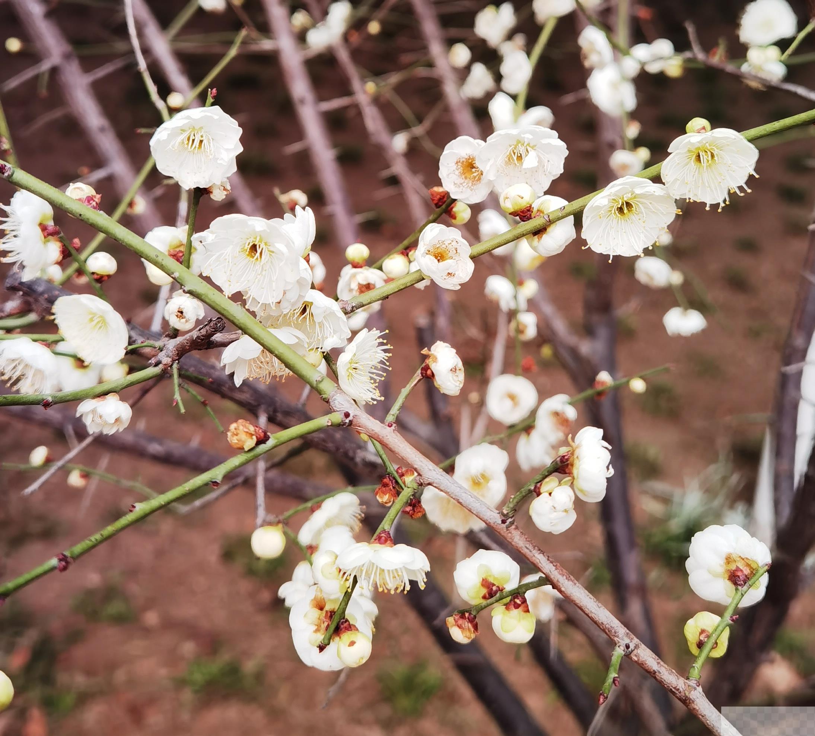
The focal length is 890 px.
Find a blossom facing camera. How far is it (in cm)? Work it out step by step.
Position in the image: (627, 216)
Edge pixels: (585, 238), (670, 194)
Apparent size = √((670 - 585)² + (238 - 194)²) = 96 px
True size ≈ 2.4 cm
Depth = focal length × true size / apparent size = 890 × 2.4 / 96 = 22.2 cm
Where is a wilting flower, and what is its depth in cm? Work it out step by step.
Position in the image: (709, 166)
Edge pixels: (662, 179), (758, 152)
Apparent size = √((758 - 662)² + (179 - 152)²) = 100 px
True size ≈ 2.5 cm
Depth = focal length × true size / apparent size = 890 × 2.5 / 100 = 22.2 cm
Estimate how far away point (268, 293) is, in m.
0.207
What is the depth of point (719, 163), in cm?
22.5
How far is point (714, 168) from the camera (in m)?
0.226
